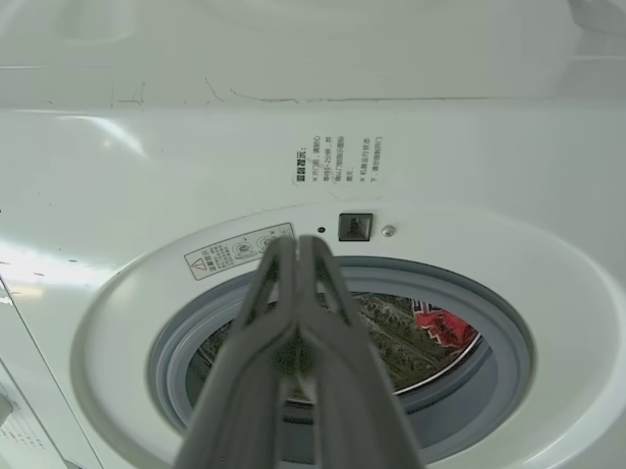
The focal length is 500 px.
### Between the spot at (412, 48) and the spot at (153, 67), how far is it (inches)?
6.3 inches

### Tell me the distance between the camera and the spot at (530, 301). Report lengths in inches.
15.4 inches

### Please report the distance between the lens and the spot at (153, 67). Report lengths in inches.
11.4 inches

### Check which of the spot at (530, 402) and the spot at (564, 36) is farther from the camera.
the spot at (530, 402)

